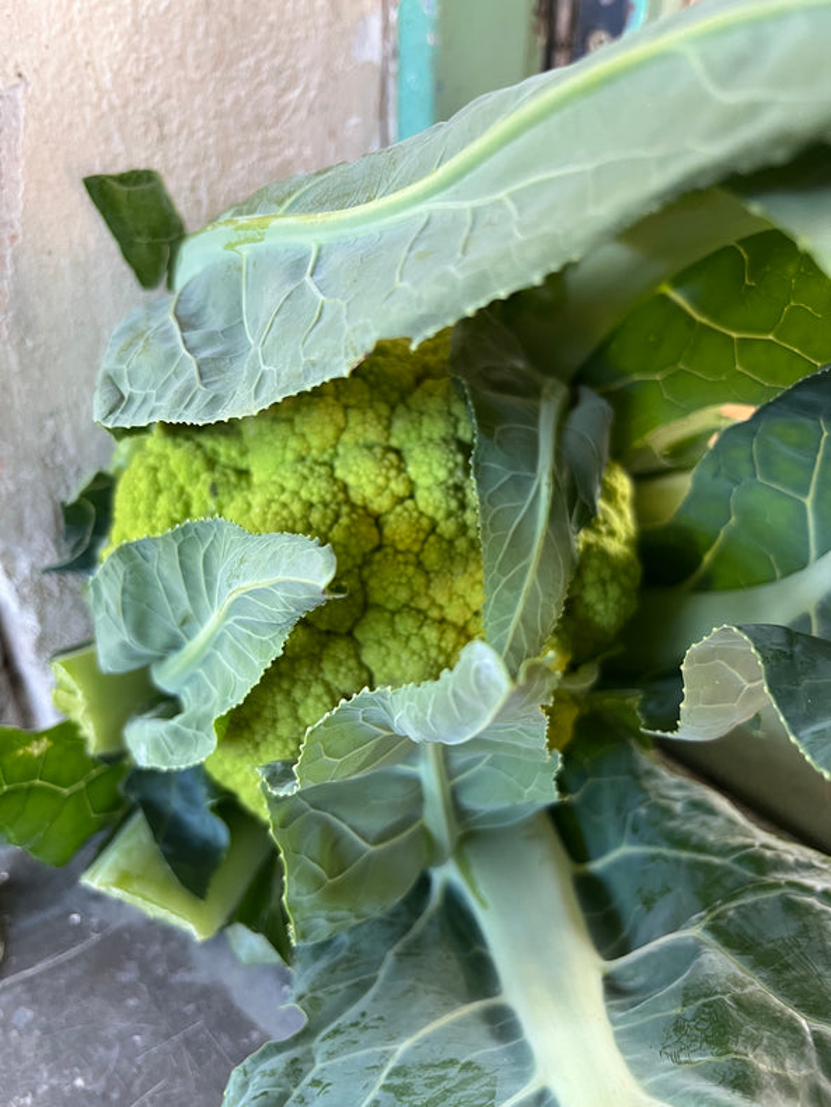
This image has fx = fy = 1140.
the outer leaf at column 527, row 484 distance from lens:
33cm
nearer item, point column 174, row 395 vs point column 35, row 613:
Point column 174, row 395
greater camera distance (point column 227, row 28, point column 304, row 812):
Point column 227, row 28
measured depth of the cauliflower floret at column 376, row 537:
35cm
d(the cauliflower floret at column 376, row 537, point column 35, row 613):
15cm
